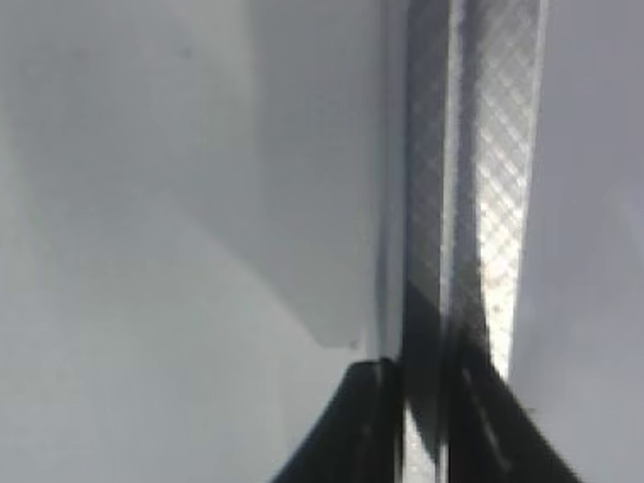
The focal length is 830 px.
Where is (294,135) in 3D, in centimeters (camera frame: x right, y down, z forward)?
(-0.4, -1.4, 11.0)

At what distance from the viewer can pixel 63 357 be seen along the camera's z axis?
0.451 ft

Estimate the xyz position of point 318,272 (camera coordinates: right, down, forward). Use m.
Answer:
(0.000, 0.005, 0.122)

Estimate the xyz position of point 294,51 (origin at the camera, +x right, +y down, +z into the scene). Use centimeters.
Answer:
(-0.3, -2.3, 10.3)

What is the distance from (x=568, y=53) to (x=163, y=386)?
83 millimetres

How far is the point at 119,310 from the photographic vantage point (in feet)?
0.43

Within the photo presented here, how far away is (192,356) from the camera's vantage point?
0.14m

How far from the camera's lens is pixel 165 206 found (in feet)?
0.39

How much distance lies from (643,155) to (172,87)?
63mm

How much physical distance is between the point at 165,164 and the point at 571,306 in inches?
2.46

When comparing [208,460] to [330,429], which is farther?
[208,460]

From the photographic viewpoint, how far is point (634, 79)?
0.10m

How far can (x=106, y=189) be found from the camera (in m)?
0.12

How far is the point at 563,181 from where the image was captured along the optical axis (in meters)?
0.11

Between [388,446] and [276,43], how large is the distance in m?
0.05

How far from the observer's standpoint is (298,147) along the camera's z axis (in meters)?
0.11

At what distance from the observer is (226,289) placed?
5.01 inches

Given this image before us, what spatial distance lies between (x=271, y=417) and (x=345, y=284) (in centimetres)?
3.3

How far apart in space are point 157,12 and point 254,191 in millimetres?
27
